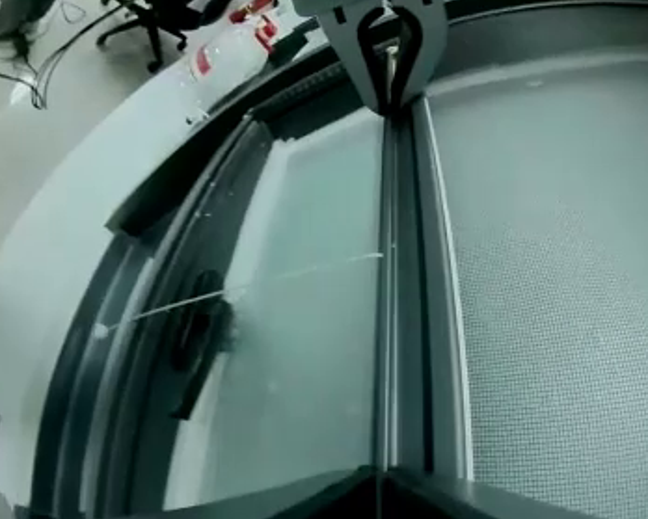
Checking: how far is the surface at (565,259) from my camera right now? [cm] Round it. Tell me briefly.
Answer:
Depth: 15 cm.
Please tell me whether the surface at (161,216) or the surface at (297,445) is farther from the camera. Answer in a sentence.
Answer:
The surface at (161,216) is further.
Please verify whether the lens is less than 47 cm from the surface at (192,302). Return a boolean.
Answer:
true
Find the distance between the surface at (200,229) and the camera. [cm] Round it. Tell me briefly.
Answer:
Maybe 38 cm.
